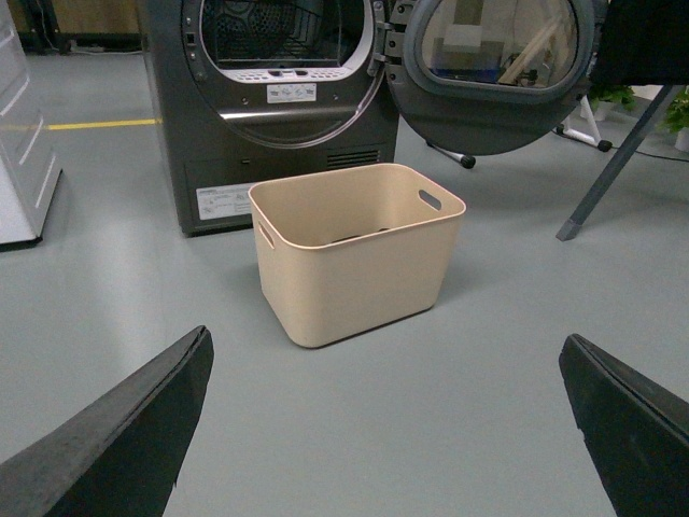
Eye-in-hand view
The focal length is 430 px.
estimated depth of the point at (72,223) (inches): 45.7
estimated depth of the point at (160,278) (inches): 38.8
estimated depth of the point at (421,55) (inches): 38.3
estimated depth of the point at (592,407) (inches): 3.5
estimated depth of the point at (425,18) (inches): 37.2
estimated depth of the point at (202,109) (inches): 37.5
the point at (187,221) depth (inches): 41.9
